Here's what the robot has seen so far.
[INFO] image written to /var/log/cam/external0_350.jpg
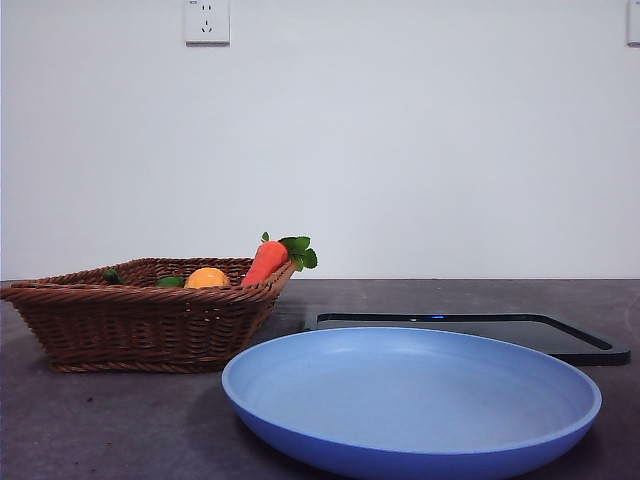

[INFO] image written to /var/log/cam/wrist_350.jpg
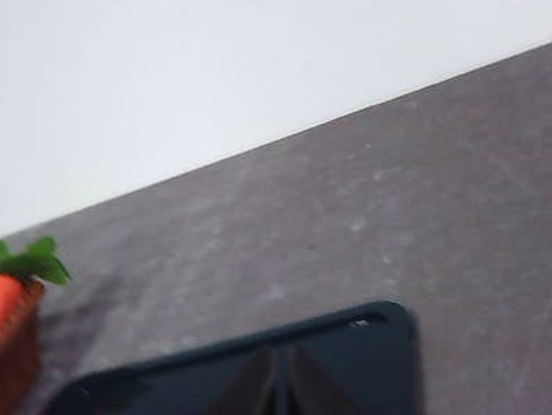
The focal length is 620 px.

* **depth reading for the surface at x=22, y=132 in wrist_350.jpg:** 81.9cm
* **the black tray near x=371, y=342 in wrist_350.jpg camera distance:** 36.4cm
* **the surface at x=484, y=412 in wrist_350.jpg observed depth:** 29.1cm
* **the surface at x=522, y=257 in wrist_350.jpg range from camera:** 37.6cm
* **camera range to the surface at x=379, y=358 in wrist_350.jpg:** 35.0cm
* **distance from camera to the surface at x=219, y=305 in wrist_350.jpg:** 48.0cm
